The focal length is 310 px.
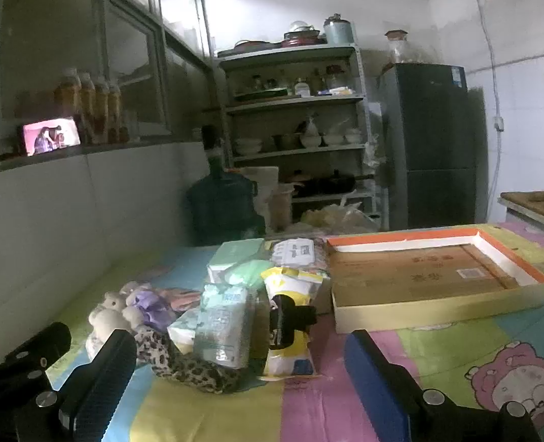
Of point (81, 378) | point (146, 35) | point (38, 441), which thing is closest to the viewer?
point (38, 441)

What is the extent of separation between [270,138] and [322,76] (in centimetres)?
67.1

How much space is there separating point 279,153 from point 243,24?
46.66 inches

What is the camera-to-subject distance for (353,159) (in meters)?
2.308

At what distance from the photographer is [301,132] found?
7.144ft

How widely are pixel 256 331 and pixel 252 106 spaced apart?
201.6cm

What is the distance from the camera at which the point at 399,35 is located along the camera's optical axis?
1972 millimetres

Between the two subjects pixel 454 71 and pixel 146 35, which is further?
pixel 454 71

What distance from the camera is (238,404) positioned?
0.228 meters

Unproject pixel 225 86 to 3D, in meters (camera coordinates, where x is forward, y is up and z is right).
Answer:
(2.282, 1.061, -0.341)

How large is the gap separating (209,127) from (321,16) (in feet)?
5.885

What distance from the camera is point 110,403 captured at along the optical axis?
0.077m

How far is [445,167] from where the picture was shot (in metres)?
1.911

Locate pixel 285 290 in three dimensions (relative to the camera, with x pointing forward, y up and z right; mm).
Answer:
(249, -56, 11)

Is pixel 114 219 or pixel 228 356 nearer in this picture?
pixel 228 356

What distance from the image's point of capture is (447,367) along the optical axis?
0.234 metres

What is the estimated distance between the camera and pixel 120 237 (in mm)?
672

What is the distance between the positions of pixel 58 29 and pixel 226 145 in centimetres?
155.7

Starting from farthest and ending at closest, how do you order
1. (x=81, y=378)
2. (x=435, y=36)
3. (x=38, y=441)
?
(x=435, y=36) > (x=81, y=378) > (x=38, y=441)

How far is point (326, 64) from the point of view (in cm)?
223.1

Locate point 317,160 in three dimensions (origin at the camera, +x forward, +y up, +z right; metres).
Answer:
(2.329, 0.456, 0.345)

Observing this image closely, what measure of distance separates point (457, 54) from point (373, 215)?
1.553 metres

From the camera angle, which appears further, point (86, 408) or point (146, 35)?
point (146, 35)
